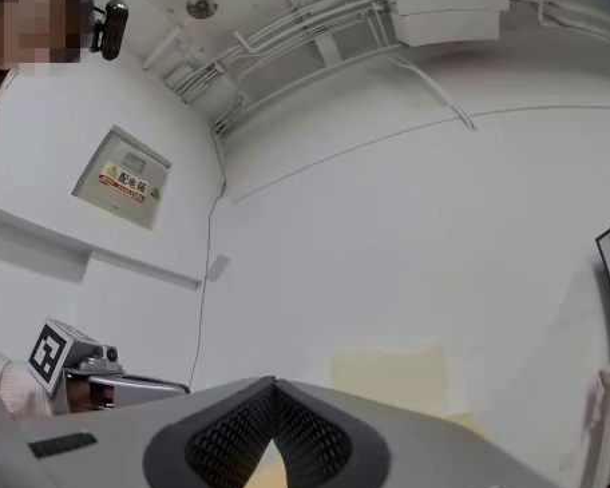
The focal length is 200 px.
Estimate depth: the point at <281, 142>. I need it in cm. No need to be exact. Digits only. 141
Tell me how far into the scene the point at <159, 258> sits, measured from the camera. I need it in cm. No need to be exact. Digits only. 89
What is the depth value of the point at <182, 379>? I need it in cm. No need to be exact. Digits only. 76
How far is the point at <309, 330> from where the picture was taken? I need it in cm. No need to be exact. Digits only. 86
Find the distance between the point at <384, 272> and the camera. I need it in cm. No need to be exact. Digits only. 84
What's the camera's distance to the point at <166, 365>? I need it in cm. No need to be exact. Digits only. 72
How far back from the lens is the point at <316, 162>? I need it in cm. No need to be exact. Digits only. 121
